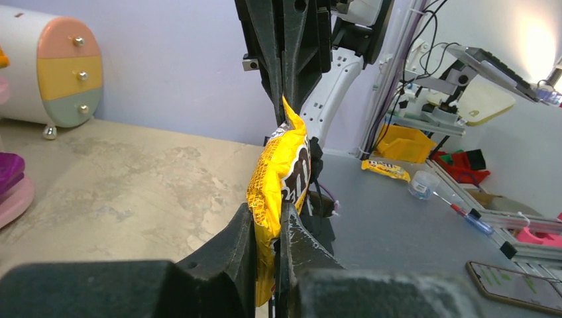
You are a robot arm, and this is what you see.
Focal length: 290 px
Question: From the viewpoint of this shot, is the point at (x=132, y=55) under 500 mm away?
Answer: nope

Question: From the viewpoint of this shot, is the point at (x=248, y=20) under 370 mm away?
Answer: yep

Question: From the viewpoint of this shot, is the point at (x=32, y=65) under 1000 mm away?
Answer: yep

